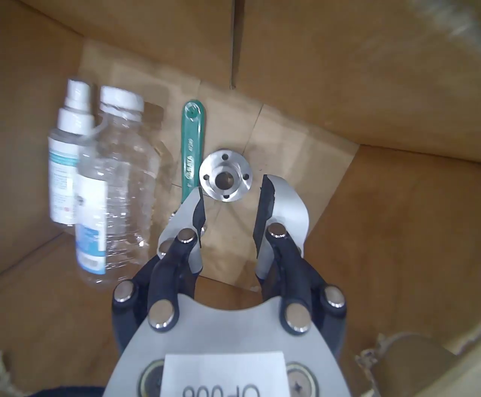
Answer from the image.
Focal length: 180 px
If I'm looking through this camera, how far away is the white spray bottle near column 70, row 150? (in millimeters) about 151 millimeters
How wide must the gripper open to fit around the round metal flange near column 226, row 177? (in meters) about 0.053 meters
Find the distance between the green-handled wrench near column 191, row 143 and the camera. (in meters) about 0.175 meters
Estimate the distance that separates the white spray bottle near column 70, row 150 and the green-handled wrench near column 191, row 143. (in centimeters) about 10.4 centimeters
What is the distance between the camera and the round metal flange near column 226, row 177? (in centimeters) about 18.4 centimeters
